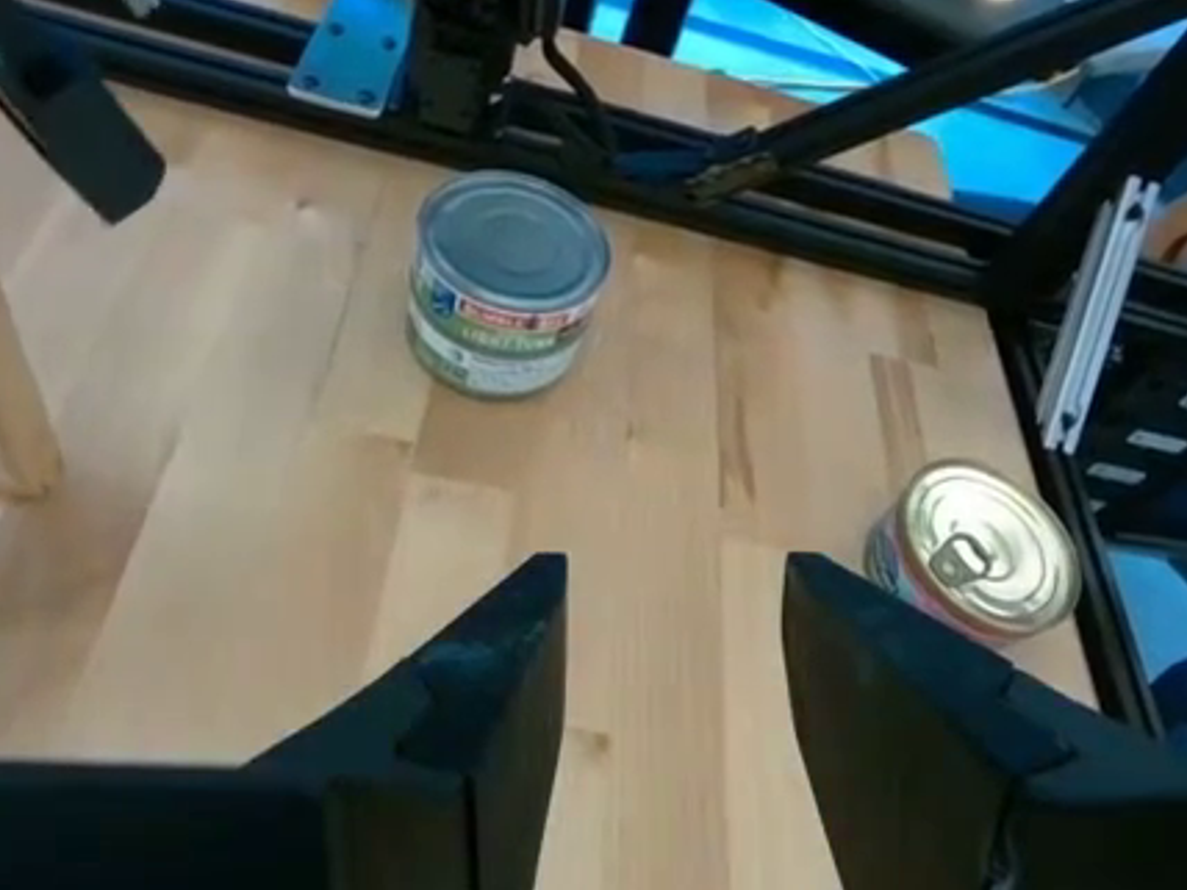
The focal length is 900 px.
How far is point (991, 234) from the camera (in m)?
0.549
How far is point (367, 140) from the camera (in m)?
0.482
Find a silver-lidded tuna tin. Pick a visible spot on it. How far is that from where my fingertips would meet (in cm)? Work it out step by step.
Where the fingertips would meet: pixel (679, 596), depth ≈ 11.0 cm
Silver-lidded tuna tin: pixel (511, 239), depth ≈ 37.9 cm
Ahead = object depth − fingertip depth = 37.9 − 11.0 = 26.9 cm
Right of the fingertips ≈ -4.6 cm
Down from the fingertips ≈ -10.3 cm
Total distance = √(ahead² + right² + down²) = √(26.9² + (-4.6)² + (-10.3)²) = 29.2 cm
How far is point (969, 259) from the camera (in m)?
0.547
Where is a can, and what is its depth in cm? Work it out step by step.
Pixel: (966, 544)
Edge pixels: (893, 504), (1072, 605)
Size in pixels = √((1072 − 893)² + (605 − 504)²) = 206 px
Physical size ≈ 8.3 cm
Distance = focal length × physical size ÷ size in pixels = 900 × 8.3 ÷ 206 = 36.3 cm
